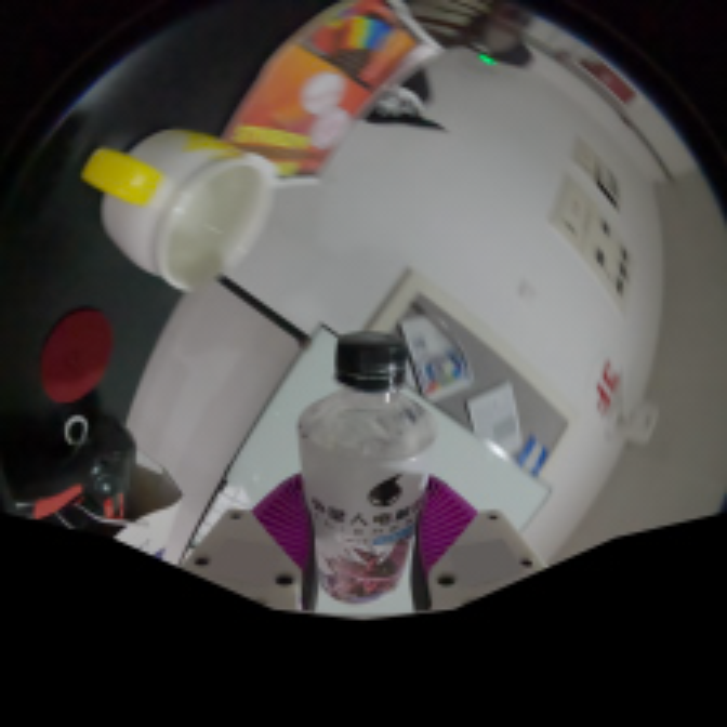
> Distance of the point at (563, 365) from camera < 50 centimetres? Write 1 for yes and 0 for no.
0
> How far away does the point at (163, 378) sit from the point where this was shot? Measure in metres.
0.936 metres
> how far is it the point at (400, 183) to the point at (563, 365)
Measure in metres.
1.072 metres
